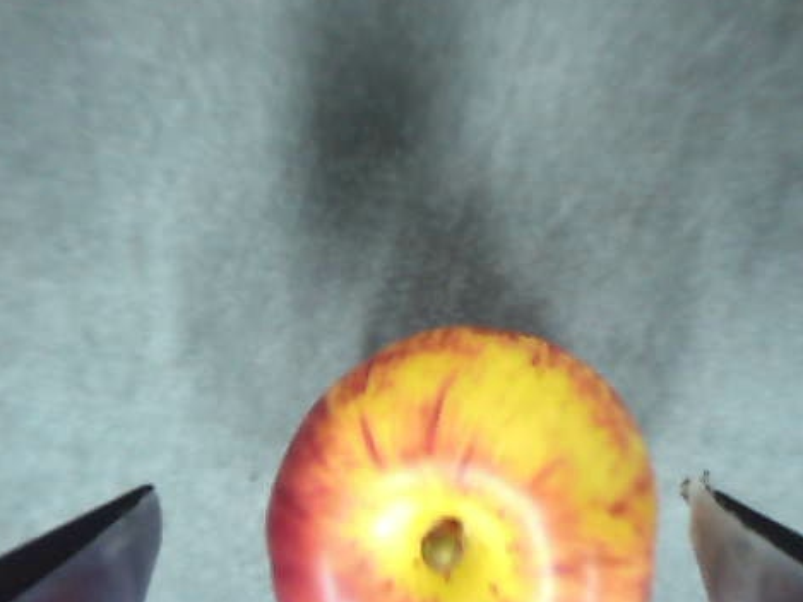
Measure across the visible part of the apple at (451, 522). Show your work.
Physical size ≈ 6.6 cm
Edges: (267, 511), (652, 535)
Size in pixels = √((652 - 267)² + (535 - 511)²) = 386 px
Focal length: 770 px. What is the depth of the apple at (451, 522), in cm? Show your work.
Distance from the camera = focal length × physical size / size in pixels = 770 × 6.6 / 386 = 13.2 cm
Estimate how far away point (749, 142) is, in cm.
17.4
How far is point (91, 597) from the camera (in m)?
0.104
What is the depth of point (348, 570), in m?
0.125
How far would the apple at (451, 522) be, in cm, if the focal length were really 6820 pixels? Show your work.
Distance from the camera = focal length × physical size / size in pixels = 6820 × 6.6 / 386 = 116.6 cm
